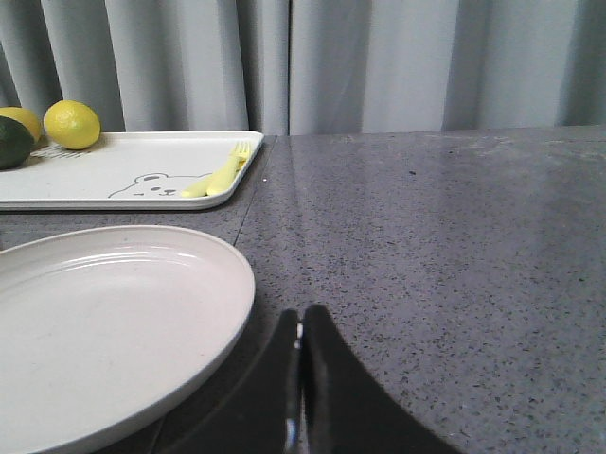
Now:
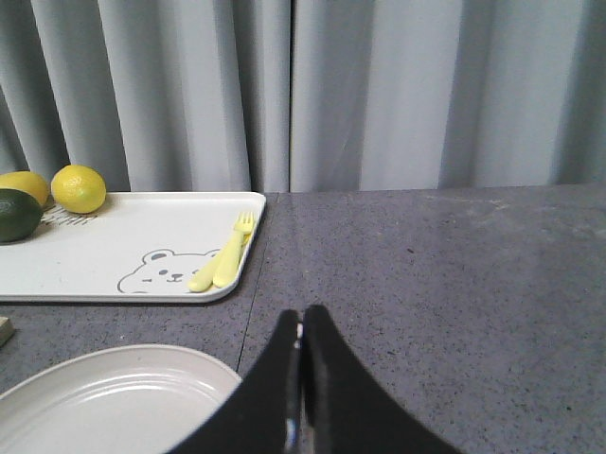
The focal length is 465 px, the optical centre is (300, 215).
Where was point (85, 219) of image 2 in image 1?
[78, 154]
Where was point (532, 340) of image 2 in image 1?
[540, 232]
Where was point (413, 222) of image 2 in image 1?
[415, 153]
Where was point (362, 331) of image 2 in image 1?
[361, 228]
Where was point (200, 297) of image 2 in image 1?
[192, 201]
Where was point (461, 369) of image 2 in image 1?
[465, 253]
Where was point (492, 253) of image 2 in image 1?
[498, 172]
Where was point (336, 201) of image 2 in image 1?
[336, 141]
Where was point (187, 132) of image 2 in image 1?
[183, 73]
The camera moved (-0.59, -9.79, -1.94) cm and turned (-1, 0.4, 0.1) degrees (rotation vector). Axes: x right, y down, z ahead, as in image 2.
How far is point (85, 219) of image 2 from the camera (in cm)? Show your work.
Same point in image 1: (78, 154)
Lens distortion: small
Without the rotation = (78, 154) rotated by (1, -0.4, -0.1) degrees = (73, 146)
Shift in y = 146 - 219 = -73 px
Pixels from centre = 146 - 215 = -69 px
Depth = (focal length · move down - pixels from centre · move ahead) / shift = (465 · (-9.79) - (-69) · (-1.94)) / (-73) = (-4552.35 - 133.86) / (-73) = -4686.21 / (-73) = 64.2 cm
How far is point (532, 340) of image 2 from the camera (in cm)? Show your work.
Same point in image 1: (540, 232)
Lens distortion: small
Without the rotation = (540, 232) rotated by (1, -0.4, -0.1) degrees = (536, 223)
Shift in y = 223 - 340 = -117 px
Pixels from centre = 223 - 215 = 8 px
Depth = (focal length · move down - pixels from centre · move ahead) / shift = (465 · (-9.79) - 8 · (-1.94)) / (-117) = (-4552.35 - (-15.52)) / (-117) = -4536.83 / (-117) = 38.8 cm
